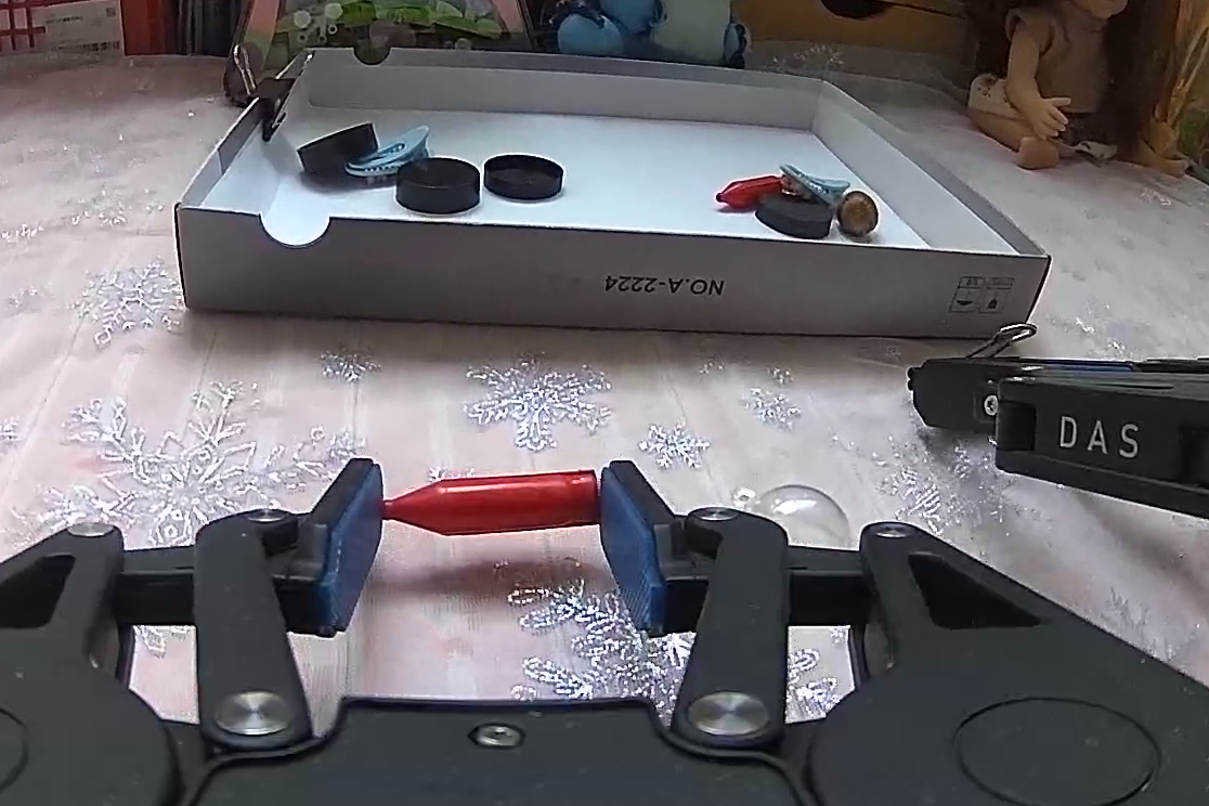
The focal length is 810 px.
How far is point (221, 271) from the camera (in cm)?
23.6
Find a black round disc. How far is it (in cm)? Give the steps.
Pixel: (432, 185)
Edges: (395, 186), (479, 186)
Apparent span = 479 - 395 = 84 px
Physical span: about 3.3 cm
Distance = focal length * physical span / apparent span = 810 * 3.3 / 84 = 31.8 cm
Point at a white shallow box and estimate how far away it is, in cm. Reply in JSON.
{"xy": [637, 244], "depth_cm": 23.7}
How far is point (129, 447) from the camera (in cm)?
18.9
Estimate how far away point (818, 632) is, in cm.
15.1
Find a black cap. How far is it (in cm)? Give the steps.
Pixel: (324, 156)
Edges: (301, 167), (376, 139)
Apparent span = sqrt((376 - 301)^2 + (167 - 139)^2) = 80 px
Physical span: about 3.4 cm
Distance = focal length * physical span / apparent span = 810 * 3.4 / 80 = 34.4 cm
